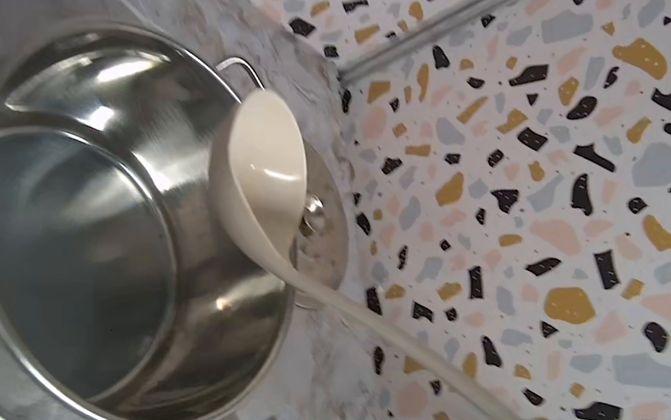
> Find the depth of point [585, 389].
Depth: 72.2 cm.
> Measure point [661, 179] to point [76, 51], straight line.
Roughly 74.6 cm in a straight line.
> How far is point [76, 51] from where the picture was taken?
Roughly 31.0 cm from the viewpoint.
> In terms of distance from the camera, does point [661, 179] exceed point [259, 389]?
yes
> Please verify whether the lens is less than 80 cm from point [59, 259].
yes
